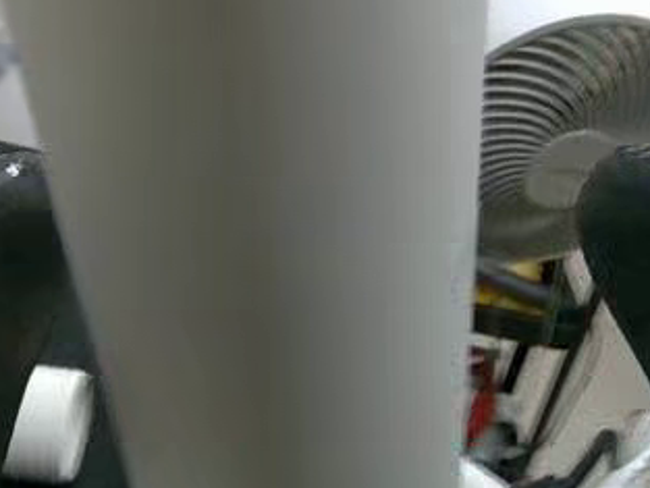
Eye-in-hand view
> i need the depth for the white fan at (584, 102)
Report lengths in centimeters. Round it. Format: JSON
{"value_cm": 61}
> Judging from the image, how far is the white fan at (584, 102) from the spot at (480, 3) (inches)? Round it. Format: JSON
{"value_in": 23}
